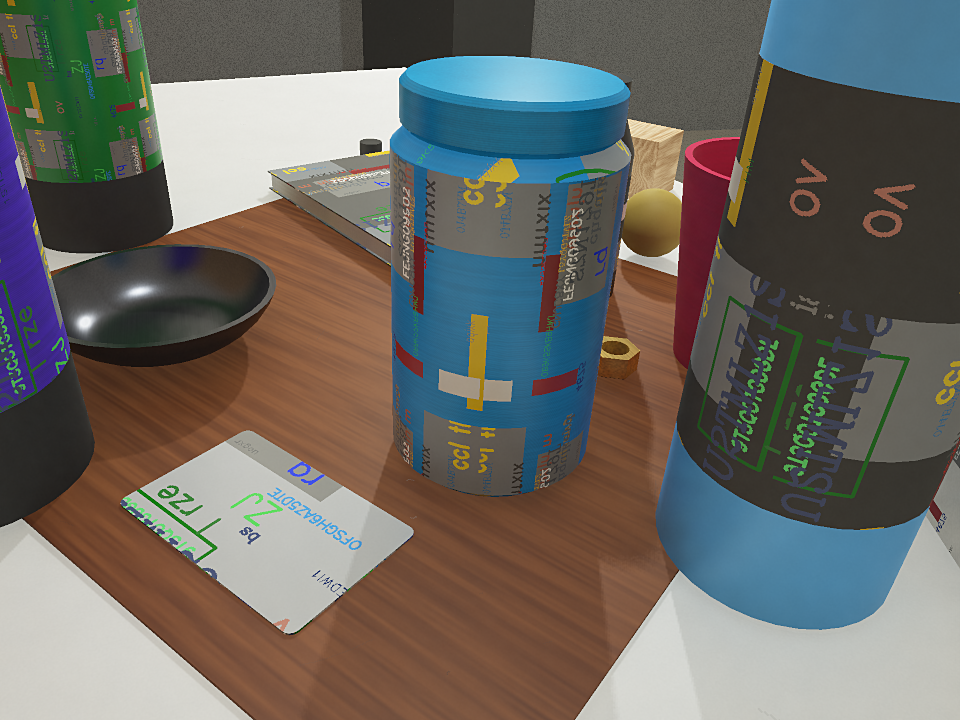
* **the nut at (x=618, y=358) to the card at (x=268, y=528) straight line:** 0.164 meters.
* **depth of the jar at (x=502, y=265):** 0.215 meters.
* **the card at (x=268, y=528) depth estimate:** 0.248 meters.
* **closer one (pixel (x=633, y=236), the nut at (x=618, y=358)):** The nut at (x=618, y=358).
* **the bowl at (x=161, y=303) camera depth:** 0.368 meters.
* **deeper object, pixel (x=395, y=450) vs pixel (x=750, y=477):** Pixel (x=395, y=450).
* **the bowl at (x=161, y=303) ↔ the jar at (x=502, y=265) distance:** 0.221 meters.
